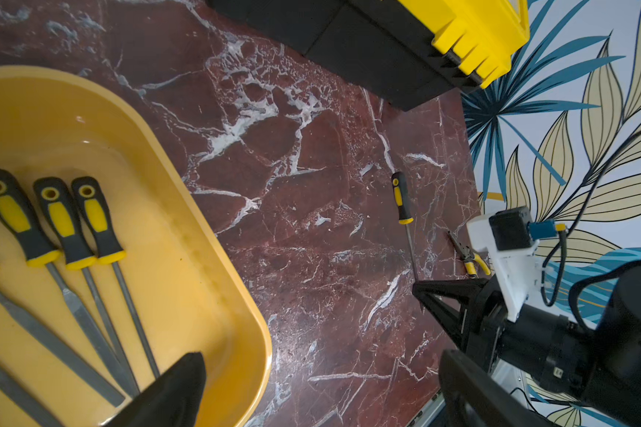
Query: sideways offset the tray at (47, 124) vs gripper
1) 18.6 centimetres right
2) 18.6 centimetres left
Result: 2)
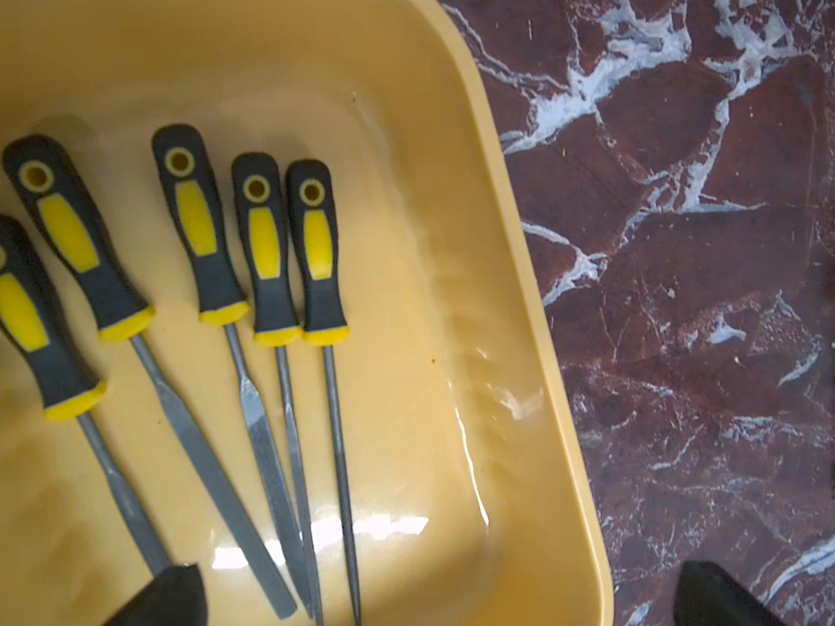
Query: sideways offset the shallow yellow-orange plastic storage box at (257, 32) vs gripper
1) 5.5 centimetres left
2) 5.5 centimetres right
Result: 1)
